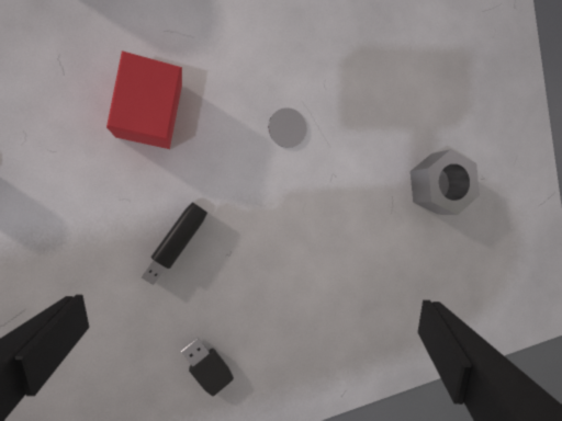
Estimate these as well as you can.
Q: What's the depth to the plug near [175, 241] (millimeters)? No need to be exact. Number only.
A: 205
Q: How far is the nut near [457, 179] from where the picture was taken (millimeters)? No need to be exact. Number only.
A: 259
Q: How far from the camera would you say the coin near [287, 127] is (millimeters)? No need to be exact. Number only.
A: 234
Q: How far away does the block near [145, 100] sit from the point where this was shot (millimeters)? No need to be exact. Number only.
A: 186
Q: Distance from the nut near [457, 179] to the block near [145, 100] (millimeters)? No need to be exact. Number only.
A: 210
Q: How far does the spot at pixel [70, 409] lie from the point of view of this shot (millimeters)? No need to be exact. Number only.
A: 204
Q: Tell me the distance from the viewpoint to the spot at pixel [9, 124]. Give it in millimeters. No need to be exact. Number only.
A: 196
